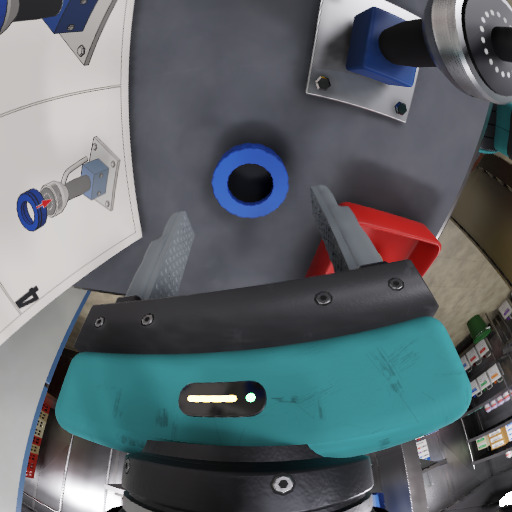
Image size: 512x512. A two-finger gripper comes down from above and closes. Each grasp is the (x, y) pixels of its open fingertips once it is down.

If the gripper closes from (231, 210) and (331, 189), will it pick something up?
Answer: No

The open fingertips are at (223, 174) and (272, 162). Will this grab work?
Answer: No

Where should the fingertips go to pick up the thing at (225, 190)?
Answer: [[200, 178], [299, 179]]

